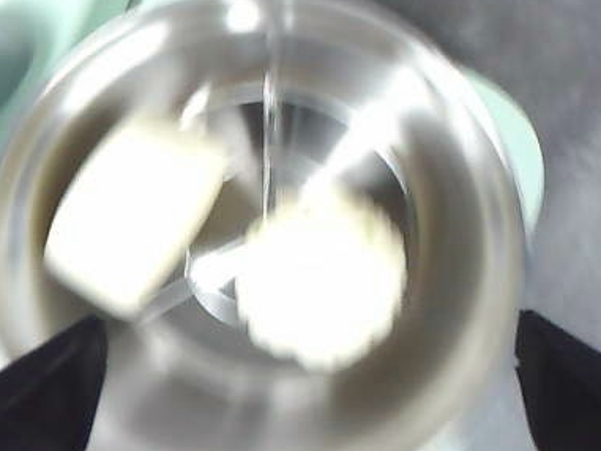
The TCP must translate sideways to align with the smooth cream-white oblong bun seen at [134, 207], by 5.5 centimeters to the left.
